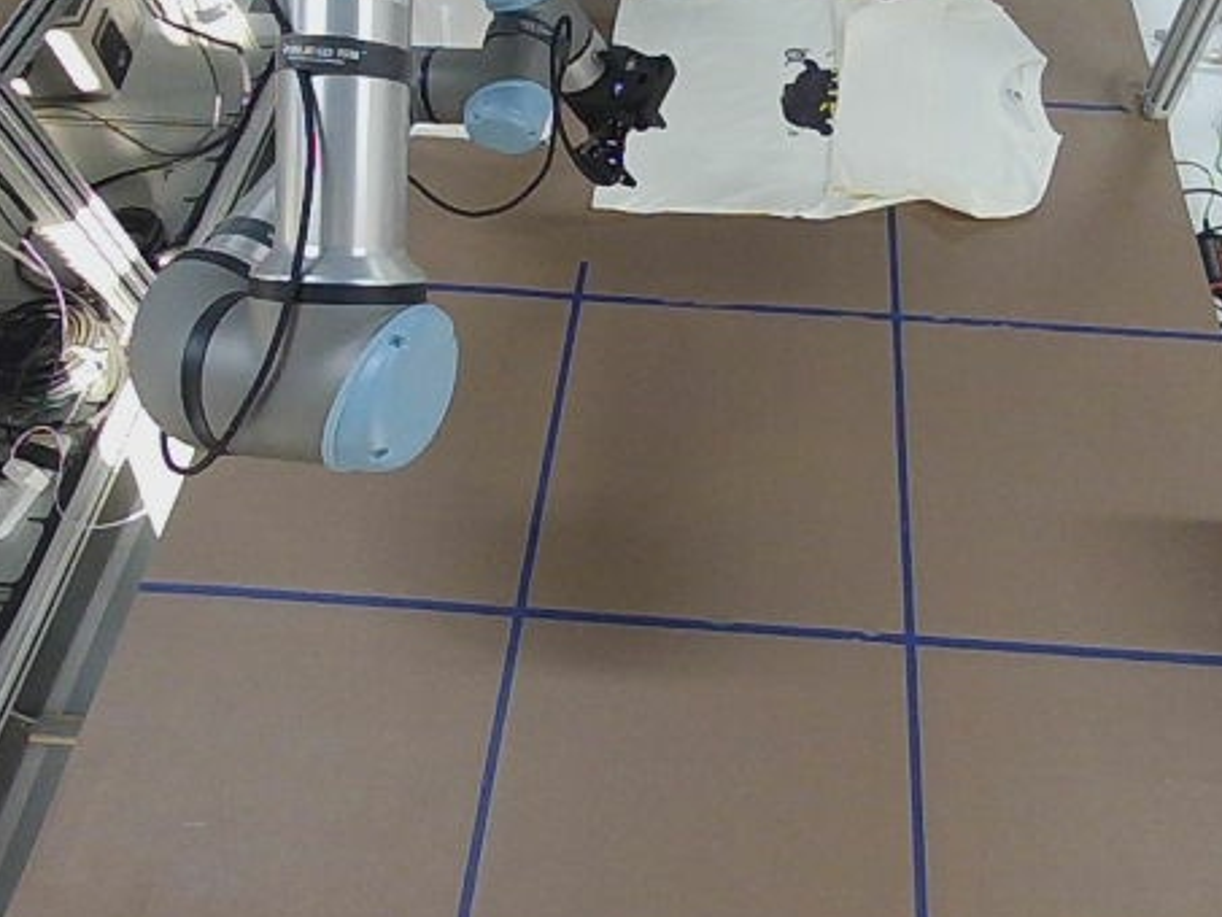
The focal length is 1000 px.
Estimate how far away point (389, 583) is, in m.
1.04
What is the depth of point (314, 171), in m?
0.63
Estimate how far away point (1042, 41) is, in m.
1.55
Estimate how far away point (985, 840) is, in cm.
90.2
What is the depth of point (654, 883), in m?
0.88
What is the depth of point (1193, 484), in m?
1.11
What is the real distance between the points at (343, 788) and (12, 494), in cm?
134.0
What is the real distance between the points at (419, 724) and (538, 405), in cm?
36.4
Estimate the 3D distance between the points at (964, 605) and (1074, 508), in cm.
17.4
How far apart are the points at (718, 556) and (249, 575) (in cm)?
49.2
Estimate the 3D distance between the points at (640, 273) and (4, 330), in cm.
156.5
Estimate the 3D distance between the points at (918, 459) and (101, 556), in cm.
163.6
